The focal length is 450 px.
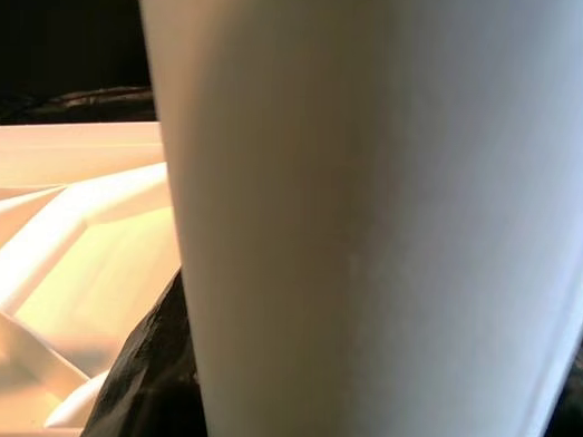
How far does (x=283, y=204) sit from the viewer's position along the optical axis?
49 millimetres

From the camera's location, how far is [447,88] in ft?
0.138

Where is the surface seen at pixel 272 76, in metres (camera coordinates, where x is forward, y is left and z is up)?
(0.044, 0.002, 0.014)

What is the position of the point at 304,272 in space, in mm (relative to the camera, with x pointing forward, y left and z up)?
(52, -2, -6)

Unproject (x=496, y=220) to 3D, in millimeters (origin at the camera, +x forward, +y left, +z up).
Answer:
(47, -22, 0)

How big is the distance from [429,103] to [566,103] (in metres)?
0.014

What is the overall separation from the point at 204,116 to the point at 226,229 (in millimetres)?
13

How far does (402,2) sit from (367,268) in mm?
27

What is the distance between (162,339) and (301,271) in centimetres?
2.5

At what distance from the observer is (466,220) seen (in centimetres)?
4.7

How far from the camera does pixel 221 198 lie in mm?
52

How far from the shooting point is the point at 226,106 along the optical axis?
4.8 cm

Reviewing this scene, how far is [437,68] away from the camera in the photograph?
41mm

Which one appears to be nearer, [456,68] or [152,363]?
[456,68]

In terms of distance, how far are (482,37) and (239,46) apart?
23mm

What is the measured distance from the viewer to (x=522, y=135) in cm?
4.4

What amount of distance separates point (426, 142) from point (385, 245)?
0.040ft

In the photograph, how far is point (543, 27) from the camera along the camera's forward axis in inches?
1.57

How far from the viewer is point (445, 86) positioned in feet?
0.137
